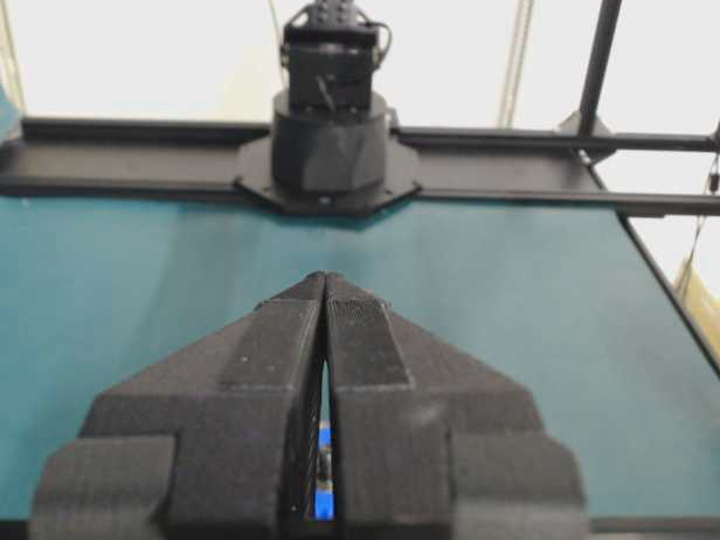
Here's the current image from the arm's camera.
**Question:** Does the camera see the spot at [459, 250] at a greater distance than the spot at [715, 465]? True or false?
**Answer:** true

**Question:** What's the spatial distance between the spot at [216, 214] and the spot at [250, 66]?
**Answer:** approx. 50.6 cm

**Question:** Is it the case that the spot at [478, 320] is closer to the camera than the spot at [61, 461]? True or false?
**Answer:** false

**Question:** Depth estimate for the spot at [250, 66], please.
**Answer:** approx. 116.9 cm

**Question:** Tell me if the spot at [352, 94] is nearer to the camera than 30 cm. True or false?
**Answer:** false

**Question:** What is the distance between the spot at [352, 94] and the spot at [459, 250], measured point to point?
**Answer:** approx. 17.7 cm

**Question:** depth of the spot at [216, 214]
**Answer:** approx. 74.0 cm

